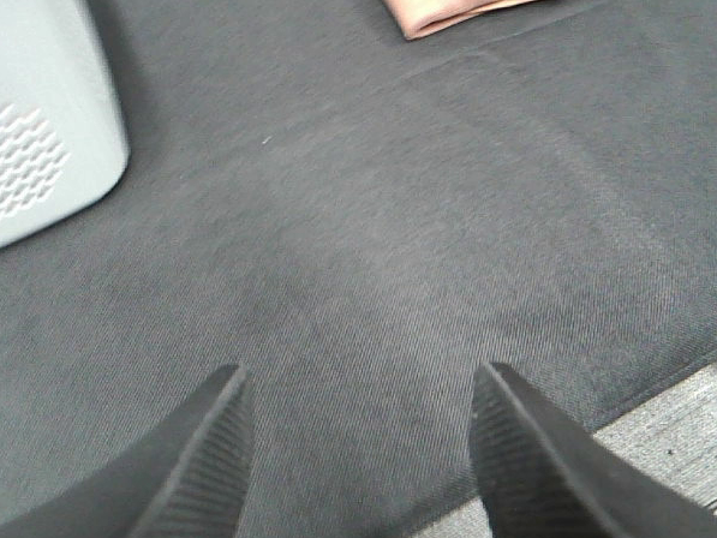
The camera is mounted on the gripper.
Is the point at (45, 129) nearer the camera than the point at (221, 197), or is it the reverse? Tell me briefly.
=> That's the point at (45, 129).
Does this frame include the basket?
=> yes
